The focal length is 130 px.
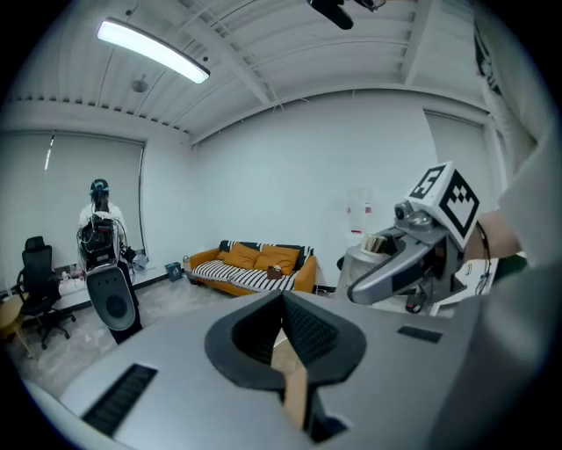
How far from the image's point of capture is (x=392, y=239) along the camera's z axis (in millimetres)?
151

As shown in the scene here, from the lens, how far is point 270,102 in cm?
155.4

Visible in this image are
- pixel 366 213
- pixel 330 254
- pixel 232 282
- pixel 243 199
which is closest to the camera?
pixel 366 213

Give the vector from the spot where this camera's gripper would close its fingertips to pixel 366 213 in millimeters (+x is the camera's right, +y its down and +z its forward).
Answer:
(871, -177, 1121)

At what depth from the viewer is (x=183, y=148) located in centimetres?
232.7

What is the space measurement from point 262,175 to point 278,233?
0.922 meters

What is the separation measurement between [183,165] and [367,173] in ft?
11.207

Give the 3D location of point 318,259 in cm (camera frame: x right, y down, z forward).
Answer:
(50.9, 47.8, 176.3)

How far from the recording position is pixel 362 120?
132.4 centimetres

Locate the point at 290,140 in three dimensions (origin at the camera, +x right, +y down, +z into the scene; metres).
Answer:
(0.128, -1.236, 1.735)

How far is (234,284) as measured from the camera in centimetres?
144.1

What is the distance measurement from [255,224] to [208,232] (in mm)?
1241

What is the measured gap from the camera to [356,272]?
138 millimetres

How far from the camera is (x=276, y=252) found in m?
1.781

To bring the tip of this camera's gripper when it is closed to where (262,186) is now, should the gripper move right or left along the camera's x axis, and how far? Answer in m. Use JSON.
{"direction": "left", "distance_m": 0.290}

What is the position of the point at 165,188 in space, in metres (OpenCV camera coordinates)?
(-2.298, -0.727, 2.094)

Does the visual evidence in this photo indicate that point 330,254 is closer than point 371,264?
No

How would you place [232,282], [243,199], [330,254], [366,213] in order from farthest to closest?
1. [243,199]
2. [330,254]
3. [232,282]
4. [366,213]

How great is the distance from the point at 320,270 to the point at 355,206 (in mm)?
978

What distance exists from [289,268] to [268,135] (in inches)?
78.37

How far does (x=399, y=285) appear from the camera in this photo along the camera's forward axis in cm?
9.0

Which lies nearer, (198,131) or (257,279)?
(257,279)

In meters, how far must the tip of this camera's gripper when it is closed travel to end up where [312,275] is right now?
1.562

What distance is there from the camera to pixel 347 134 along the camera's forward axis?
1.434 meters

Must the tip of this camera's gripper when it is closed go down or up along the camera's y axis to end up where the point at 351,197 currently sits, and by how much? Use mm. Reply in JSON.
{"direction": "up", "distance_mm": 354}

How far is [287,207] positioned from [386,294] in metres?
1.794
